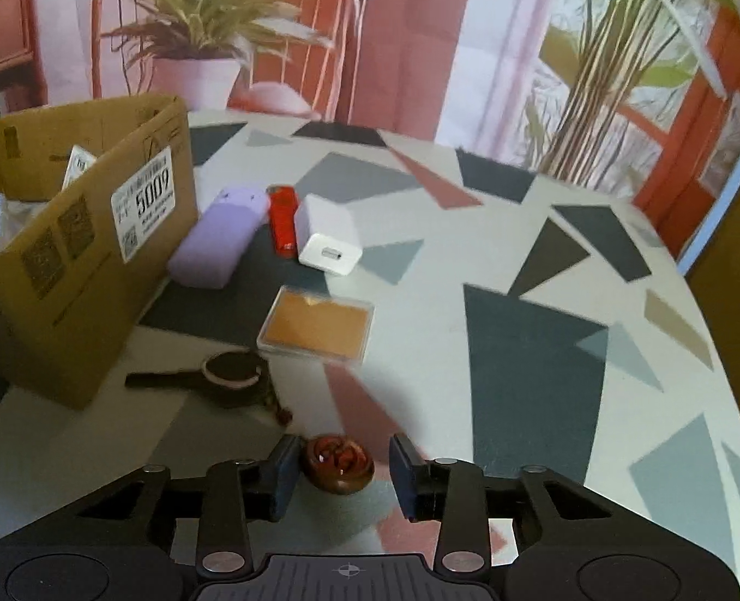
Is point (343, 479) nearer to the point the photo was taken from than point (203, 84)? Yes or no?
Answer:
Yes
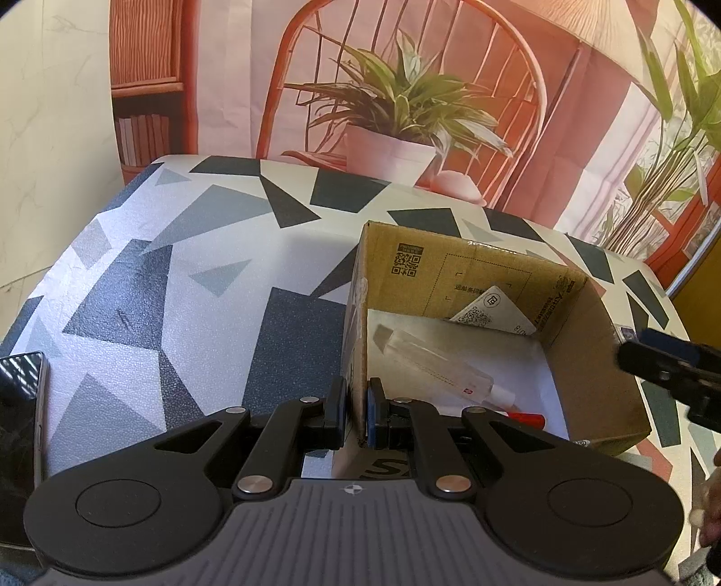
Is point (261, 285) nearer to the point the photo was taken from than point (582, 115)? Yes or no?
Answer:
Yes
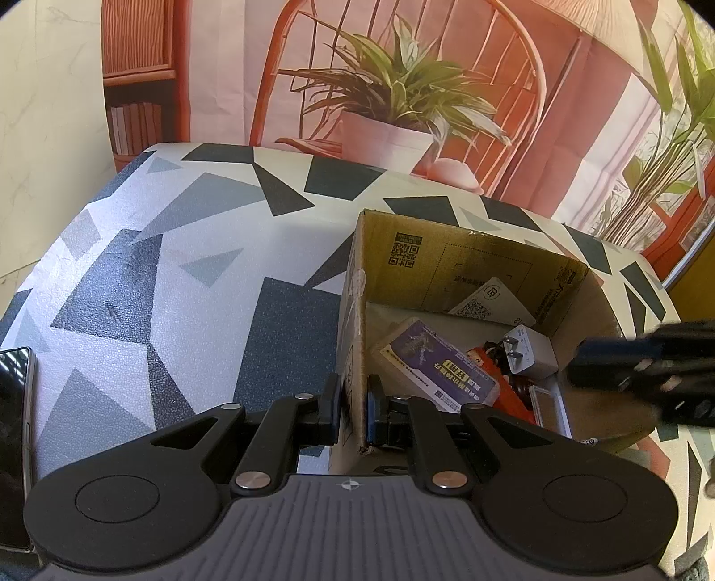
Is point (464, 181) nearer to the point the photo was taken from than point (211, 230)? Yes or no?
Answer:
No
